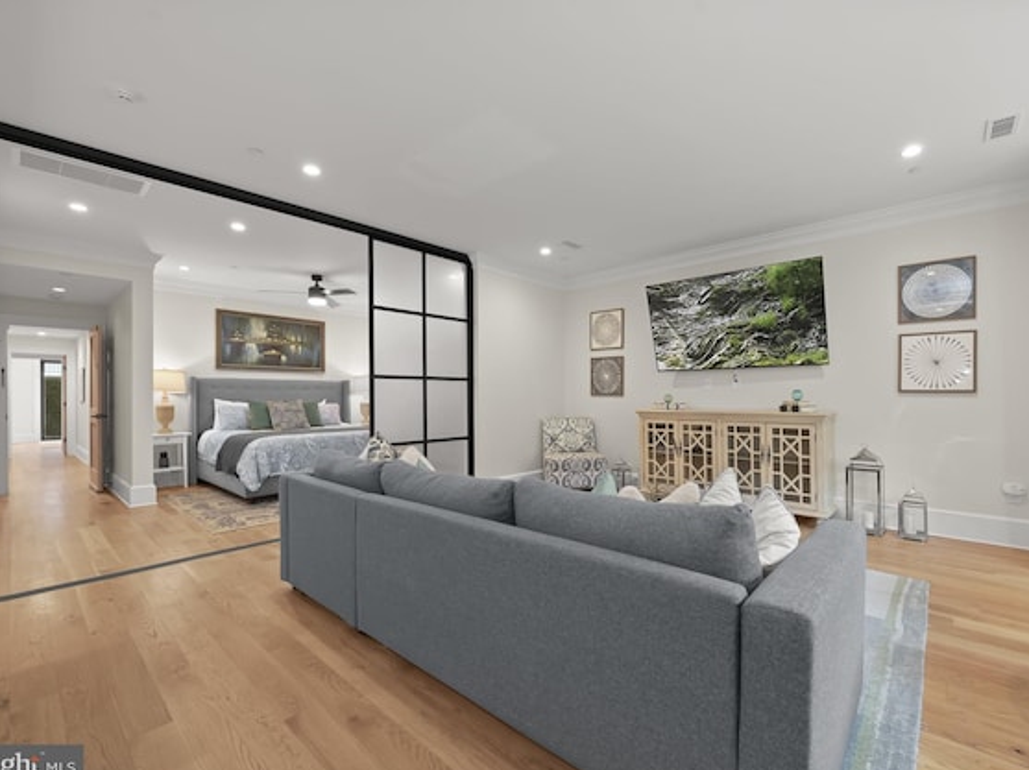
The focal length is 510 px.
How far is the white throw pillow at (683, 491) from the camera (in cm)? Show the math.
Edges: (660, 499), (701, 499)
Real size ≈ 13.5 cm
Apparent size = 701 - 660 = 41 px
Distance = focal length · real size / apparent size = 510 · 13.5 / 41 = 167.9 cm
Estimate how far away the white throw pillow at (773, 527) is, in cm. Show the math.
Edges: (766, 486), (781, 562)
Real size ≈ 23.9 cm
Apparent size = √((781 - 766)² + (562 - 486)²) = 77 px
Distance = focal length · real size / apparent size = 510 · 23.9 / 77 = 158.3 cm
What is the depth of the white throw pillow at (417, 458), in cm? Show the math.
Edges: (400, 450), (435, 468)
Real size ≈ 24.6 cm
Apparent size = √((435 - 400)² + (468 - 450)²) = 39 px
Distance = focal length · real size / apparent size = 510 · 24.6 / 39 = 321.7 cm
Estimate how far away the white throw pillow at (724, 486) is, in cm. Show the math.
Edges: (699, 501), (743, 501)
Real size ≈ 14.9 cm
Apparent size = 743 - 699 = 44 px
Distance = focal length · real size / apparent size = 510 · 14.9 / 44 = 172.7 cm
